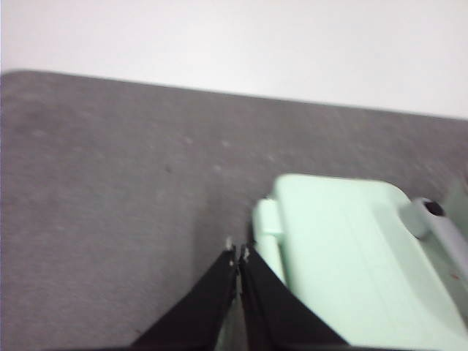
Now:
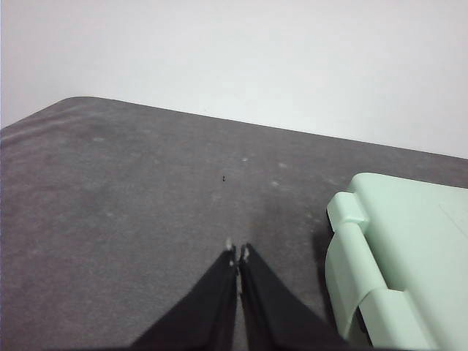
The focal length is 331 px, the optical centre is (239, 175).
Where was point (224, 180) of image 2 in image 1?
[168, 170]
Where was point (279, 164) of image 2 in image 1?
[222, 142]
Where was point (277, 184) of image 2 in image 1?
[219, 169]
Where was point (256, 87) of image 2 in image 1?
[197, 53]
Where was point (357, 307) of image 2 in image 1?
hidden
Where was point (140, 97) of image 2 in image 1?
[76, 68]
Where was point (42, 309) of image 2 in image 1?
[15, 336]
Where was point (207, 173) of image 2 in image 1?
[152, 164]
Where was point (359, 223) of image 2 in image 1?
[275, 234]
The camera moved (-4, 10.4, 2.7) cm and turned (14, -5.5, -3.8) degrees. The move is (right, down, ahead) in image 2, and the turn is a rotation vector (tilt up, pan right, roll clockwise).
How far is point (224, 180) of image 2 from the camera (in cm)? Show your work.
In image 1: (168, 170)
Lens distortion: small
Without the rotation = (168, 170) rotated by (-14, 5.5, 3.8) degrees = (197, 248)
Parallax in y = 248 − 180 = 68 px
Pixels from centre = 248 − 175 = 73 px
Depth = (focal length × move down − pixels from centre × move ahead) / parallax = (331 × 10.4 − 73 × 2.7) / 68 = (3442.4 − 197.1) / 68 = 3245.3 / 68 = 47.7 cm
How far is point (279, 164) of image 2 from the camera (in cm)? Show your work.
In image 1: (222, 142)
Lens distortion: small
Without the rotation = (222, 142) rotated by (-14, 5.5, 3.8) degrees = (253, 223)
Parallax in y = 223 − 164 = 59 px
Pixels from centre = 223 − 175 = 48 px
Depth = (focal length × move down − pixels from centre × move ahead) / parallax = (331 × 10.4 − 48 × 2.7) / 59 = (3442.4 − 129.6) / 59 = 3312.8 / 59 = 56.1 cm
